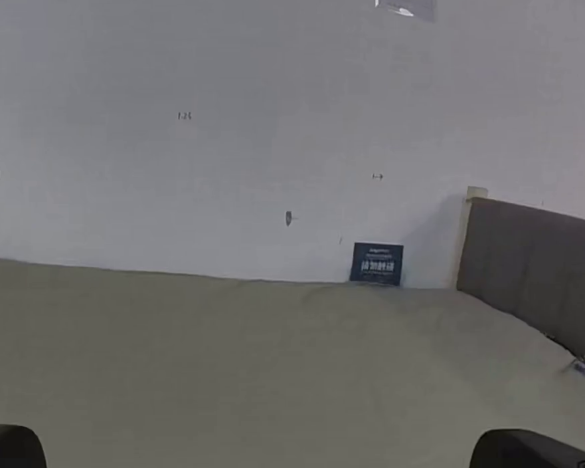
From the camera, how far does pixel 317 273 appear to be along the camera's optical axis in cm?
120.6

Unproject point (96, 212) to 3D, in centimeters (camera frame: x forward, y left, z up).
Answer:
(105.3, 59.5, 6.9)

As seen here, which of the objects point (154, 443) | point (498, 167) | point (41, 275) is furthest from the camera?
point (498, 167)

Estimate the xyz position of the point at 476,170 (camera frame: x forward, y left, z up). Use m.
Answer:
(1.242, -0.651, 0.224)

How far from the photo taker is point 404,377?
60.1 centimetres

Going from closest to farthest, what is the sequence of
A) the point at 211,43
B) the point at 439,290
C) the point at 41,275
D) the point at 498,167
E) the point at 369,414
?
the point at 369,414, the point at 41,275, the point at 211,43, the point at 439,290, the point at 498,167

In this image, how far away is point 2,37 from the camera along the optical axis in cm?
88.6

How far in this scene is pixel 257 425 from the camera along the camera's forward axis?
45.3cm

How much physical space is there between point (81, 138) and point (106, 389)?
32.70 inches

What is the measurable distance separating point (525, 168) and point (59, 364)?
5.069ft

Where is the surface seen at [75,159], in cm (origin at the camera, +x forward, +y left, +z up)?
(101.4, 65.3, 23.2)

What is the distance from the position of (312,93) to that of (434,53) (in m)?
0.460

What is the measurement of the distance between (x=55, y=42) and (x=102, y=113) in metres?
0.299

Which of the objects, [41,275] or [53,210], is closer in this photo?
[41,275]

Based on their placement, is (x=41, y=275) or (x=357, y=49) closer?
(x=41, y=275)

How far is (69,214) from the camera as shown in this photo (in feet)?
3.409

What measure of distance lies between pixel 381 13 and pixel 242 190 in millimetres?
735

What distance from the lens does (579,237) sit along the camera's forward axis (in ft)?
2.274

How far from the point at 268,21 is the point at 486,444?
1.191 m

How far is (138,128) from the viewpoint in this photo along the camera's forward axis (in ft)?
3.389

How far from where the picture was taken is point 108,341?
606mm

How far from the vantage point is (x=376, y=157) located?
1.174 metres
